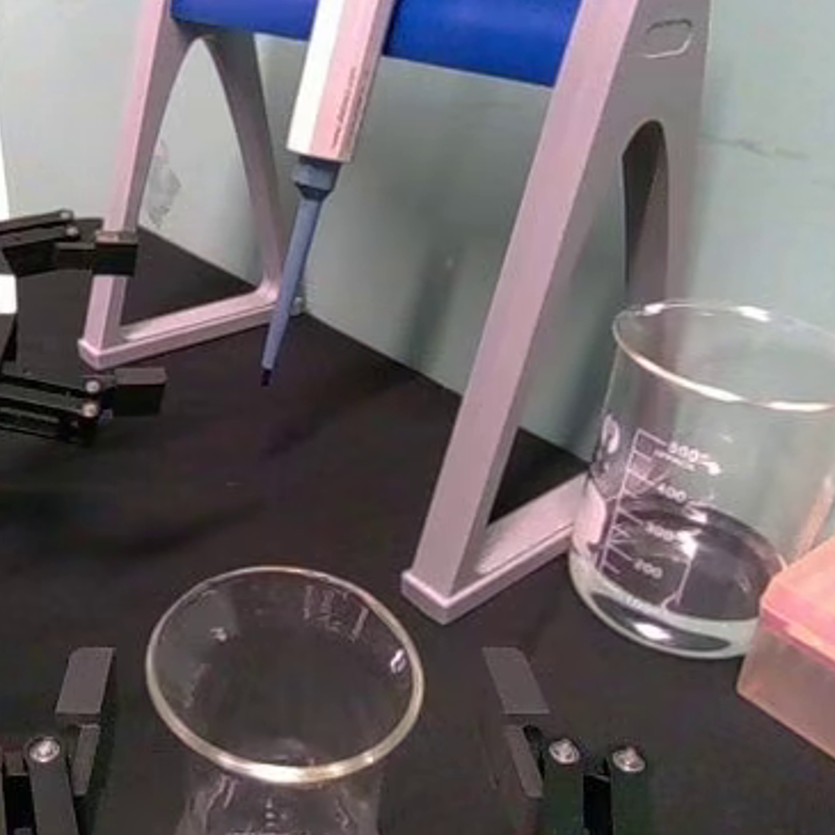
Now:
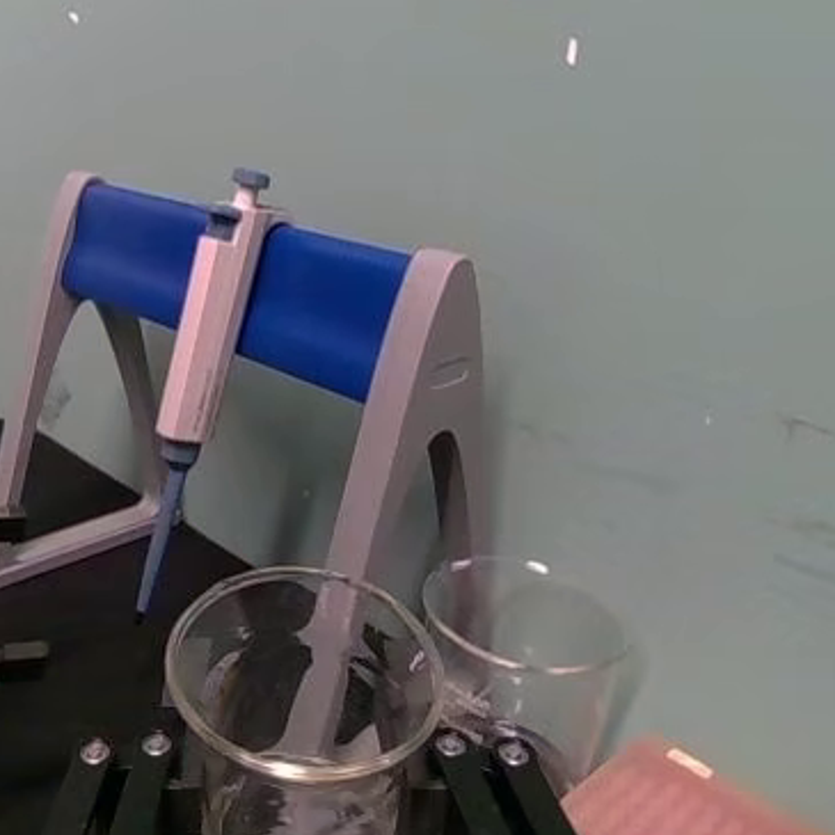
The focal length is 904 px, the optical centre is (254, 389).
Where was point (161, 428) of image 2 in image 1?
[293, 148]
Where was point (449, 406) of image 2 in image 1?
[662, 87]
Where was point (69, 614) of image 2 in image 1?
[184, 393]
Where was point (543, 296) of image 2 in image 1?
out of view
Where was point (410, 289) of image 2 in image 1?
out of view
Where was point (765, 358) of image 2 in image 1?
out of view
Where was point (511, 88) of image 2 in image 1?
out of view
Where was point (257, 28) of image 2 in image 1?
out of view
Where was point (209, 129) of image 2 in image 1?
out of view
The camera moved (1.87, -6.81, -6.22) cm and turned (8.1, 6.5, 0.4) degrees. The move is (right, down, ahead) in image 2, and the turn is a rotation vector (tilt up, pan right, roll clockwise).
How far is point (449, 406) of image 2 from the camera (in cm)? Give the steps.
Match in image 1: (662, 87)
Lens distortion: small
Without the rotation = (662, 87) rotated by (-8.1, -6.5, -0.4) degrees = (531, 231)
Parallax in y = 231 − 406 = -175 px
Pixels from centre = 231 − 389 = -158 px
Depth = (focal length × move down − pixels from centre × move ahead) ÷ parallax = (904 × (-6.81) − (-158) × (-6.22)) ÷ (-175) = (-6156.24 − 982.76) ÷ (-175) = -7139 ÷ (-175) = 40.8 cm
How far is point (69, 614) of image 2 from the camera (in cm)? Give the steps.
Match in image 1: (184, 393)
Lens distortion: small
Without the rotation = (184, 393) rotated by (-8.1, -6.5, -0.4) degrees = (78, 524)
Parallax in y = 524 − 614 = -90 px
Pixels from centre = 524 − 389 = 135 px
Depth = (focal length × move down − pixels from centre × move ahead) ÷ parallax = (904 × (-6.81) − 135 × (-6.22)) ÷ (-90) = (-6156.24 − (-839.7)) ÷ (-90) = -5316.54 ÷ (-90) = 59.1 cm
